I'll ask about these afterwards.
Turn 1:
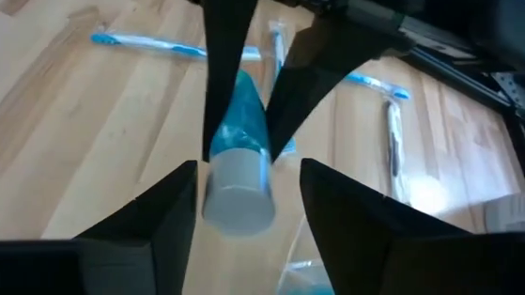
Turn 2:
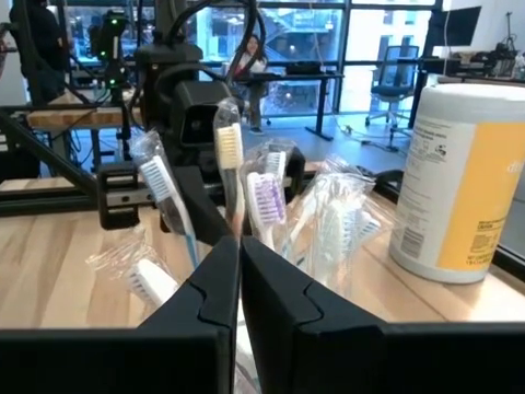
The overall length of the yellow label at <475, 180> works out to 16 cm.
